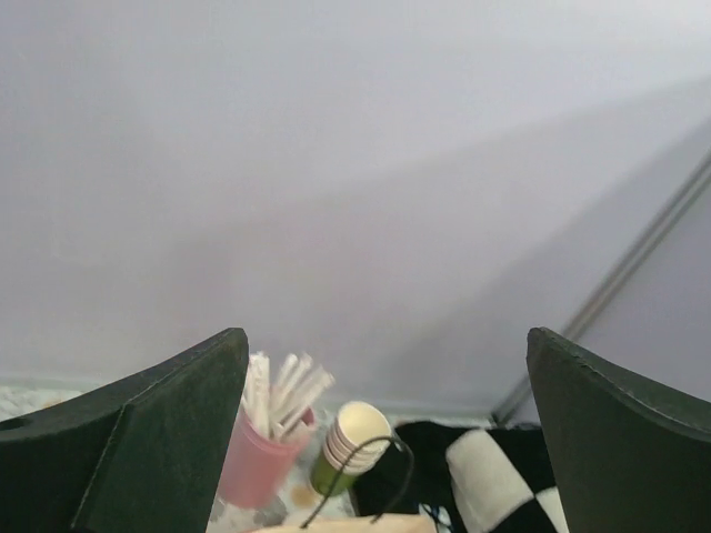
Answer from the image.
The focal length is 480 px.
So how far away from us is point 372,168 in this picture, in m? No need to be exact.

approximately 0.68 meters

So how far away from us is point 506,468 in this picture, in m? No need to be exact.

approximately 0.78 meters

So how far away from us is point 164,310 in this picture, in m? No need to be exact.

approximately 0.75 meters

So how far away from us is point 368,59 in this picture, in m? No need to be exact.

approximately 0.59 meters

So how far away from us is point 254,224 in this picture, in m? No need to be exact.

approximately 0.70 meters

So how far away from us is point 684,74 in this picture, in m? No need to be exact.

approximately 0.71 meters

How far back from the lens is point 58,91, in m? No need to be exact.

approximately 0.54 meters

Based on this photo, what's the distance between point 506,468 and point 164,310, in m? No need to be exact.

approximately 0.60 meters

